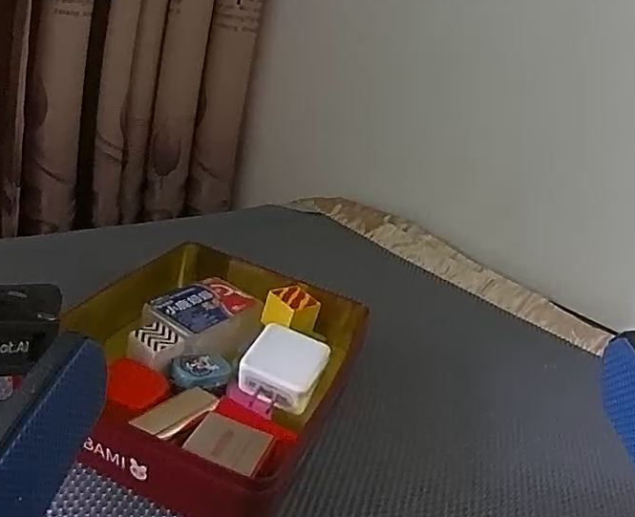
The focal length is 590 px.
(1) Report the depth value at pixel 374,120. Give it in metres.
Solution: 0.839 metres
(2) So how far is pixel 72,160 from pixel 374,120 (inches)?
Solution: 18.4 inches
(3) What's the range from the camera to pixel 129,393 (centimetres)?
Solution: 36.0 centimetres
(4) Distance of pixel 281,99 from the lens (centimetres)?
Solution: 96.5 centimetres
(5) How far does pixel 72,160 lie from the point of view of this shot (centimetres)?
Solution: 84.9 centimetres
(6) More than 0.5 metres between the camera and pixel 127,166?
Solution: Yes
